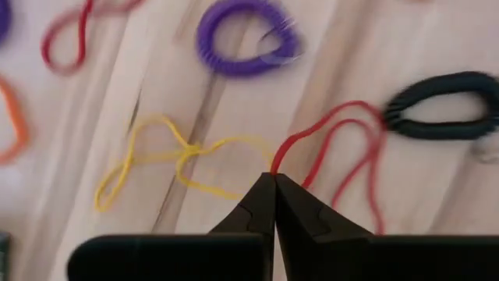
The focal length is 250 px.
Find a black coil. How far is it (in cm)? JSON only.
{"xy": [473, 82], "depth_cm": 12.5}
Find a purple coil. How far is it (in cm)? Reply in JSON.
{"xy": [243, 67], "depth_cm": 13.7}
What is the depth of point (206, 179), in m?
0.15
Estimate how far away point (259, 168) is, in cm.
14.5
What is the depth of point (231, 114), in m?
0.14
